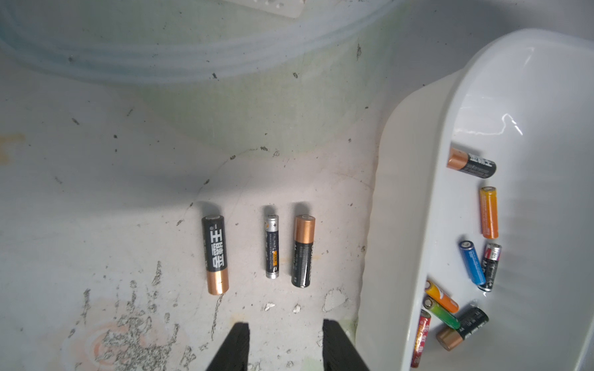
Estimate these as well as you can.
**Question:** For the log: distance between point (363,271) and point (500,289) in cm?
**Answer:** 13.9 centimetres

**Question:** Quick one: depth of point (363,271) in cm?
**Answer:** 18.6 centimetres

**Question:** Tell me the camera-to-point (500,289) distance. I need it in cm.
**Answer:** 21.3 centimetres

